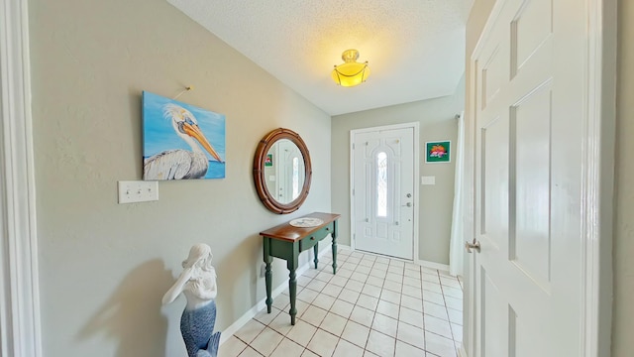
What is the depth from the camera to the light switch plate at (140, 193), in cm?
107.7
